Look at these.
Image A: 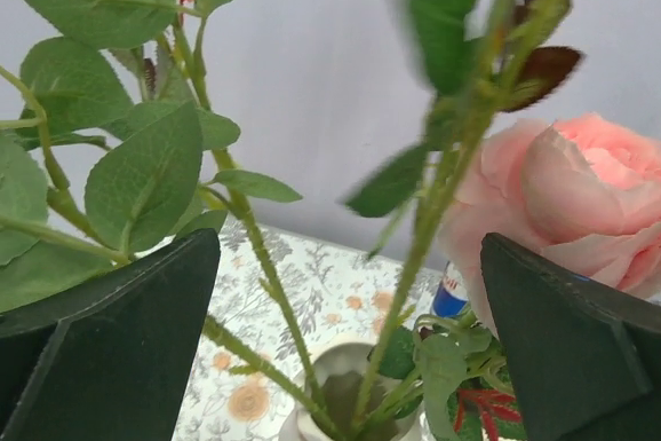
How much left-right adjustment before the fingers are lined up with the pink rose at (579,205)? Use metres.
Close to 0.056 m right.
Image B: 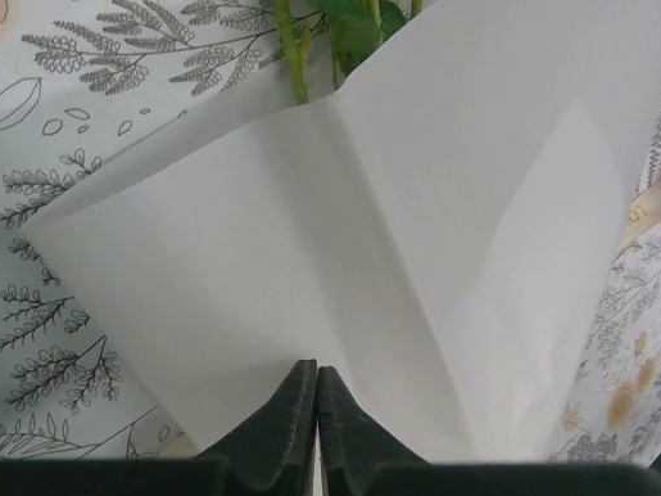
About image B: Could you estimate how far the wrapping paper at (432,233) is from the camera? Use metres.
0.183 m.
